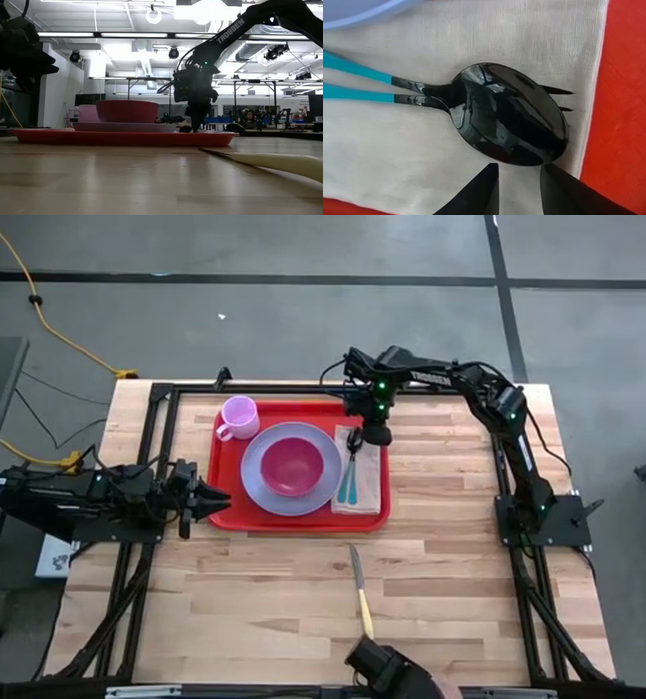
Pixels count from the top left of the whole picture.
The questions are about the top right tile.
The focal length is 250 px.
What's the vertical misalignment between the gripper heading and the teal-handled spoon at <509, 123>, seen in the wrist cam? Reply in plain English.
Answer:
Around 20 mm up, I think.
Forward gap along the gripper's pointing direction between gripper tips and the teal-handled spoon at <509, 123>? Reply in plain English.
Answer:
Close to 8 mm.
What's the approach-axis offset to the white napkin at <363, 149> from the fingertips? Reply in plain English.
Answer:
33 mm along the approach axis.
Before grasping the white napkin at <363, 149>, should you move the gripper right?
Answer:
no
